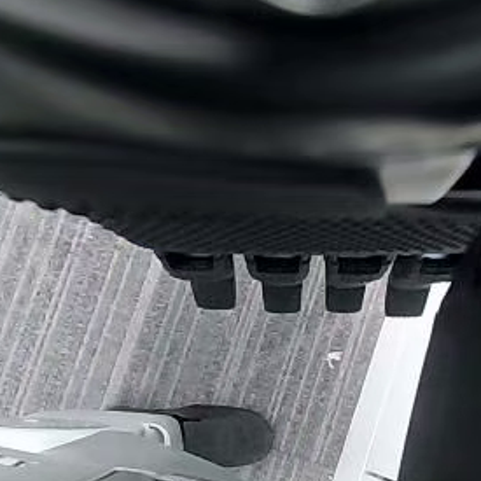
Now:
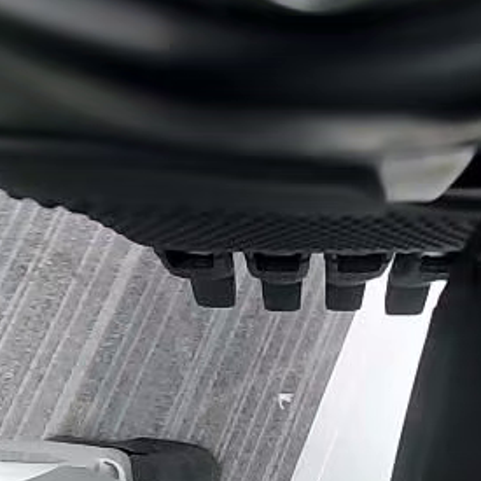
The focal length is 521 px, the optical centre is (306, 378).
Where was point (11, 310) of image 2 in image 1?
[60, 287]
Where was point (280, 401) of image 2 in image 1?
[329, 360]
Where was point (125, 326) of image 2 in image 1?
[169, 295]
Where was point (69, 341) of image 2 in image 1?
[117, 314]
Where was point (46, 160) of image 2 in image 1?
on the gripper
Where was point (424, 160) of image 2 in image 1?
on the gripper
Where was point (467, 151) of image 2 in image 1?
on the gripper
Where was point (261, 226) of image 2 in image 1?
on the gripper
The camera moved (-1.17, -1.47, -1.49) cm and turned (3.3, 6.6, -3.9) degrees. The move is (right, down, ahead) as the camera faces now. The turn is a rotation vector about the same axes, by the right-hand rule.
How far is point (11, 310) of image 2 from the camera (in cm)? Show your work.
In image 1: (60, 287)
Lens distortion: small
Corrected for the turn = (60, 287) rotated by (-3.3, -6.6, 3.9) degrees = (-9, 293)
Shift in x = -9 − 11 = -20 px
Pixels from centre = -9 − 306 = -315 px
Depth = (focal length × move right − pixels from centre × move ahead) ÷ shift = (521 × (-1.17) − (-315) × (-1.49)) ÷ (-20) = (-609.57 − 469.35) ÷ (-20) = -1078.92 ÷ (-20) = 53.9 cm
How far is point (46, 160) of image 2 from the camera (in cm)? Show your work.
In image 1: it moves with the camera, so can't triangulate
Estimated depth ≈ 6.1 cm
